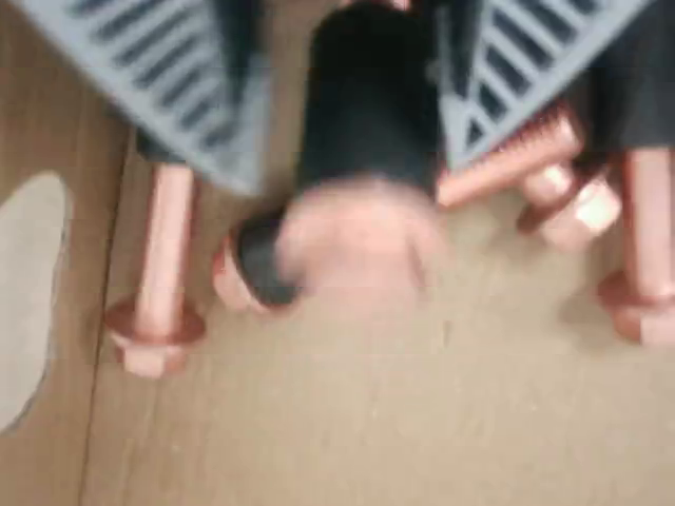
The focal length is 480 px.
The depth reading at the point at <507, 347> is 5 inches.
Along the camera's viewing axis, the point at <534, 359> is 5 inches out.
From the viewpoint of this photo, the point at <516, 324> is 5 inches away.
